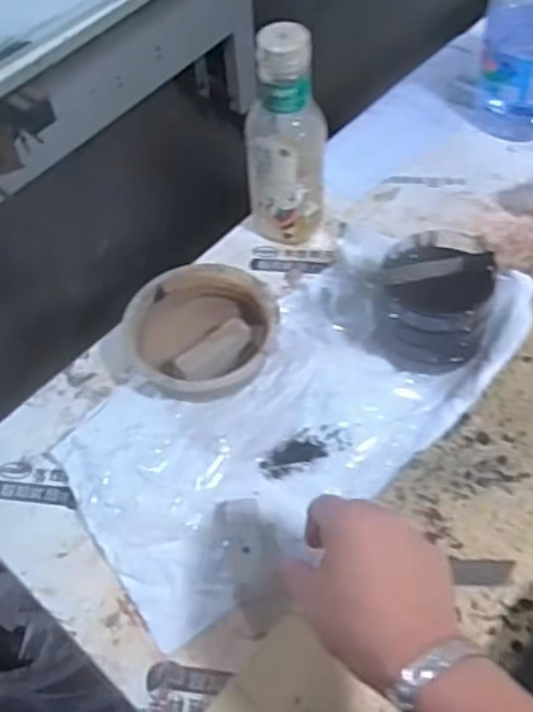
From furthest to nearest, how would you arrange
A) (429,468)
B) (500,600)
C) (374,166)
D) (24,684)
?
(24,684) > (374,166) > (429,468) > (500,600)

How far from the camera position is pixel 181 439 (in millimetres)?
597

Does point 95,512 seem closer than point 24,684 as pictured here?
Yes

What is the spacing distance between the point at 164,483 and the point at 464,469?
225mm

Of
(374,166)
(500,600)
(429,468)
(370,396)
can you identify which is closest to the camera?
(500,600)

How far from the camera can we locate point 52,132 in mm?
1526

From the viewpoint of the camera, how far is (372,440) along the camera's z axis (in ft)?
1.936

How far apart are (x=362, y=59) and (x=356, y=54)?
0.069 ft

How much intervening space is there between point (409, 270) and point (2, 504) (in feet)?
1.193

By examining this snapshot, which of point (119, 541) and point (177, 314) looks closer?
point (119, 541)

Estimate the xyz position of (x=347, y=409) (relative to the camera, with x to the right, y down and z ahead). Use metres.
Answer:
(0.065, 0.043, 0.608)

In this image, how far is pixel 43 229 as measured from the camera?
1820 mm

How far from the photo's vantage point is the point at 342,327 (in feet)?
2.157

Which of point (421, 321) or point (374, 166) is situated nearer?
point (421, 321)

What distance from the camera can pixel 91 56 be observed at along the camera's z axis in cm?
152.0

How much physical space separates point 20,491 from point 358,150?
488 millimetres

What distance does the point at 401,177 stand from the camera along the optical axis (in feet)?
2.518

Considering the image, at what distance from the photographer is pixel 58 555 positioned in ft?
1.818

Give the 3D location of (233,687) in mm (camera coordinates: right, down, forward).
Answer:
(-21, 209, 485)

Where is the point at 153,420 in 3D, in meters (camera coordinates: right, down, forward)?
(-0.092, 0.052, 0.609)

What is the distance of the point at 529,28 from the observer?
2.338 feet

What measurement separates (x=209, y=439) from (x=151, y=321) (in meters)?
0.124

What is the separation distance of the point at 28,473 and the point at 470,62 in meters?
0.661
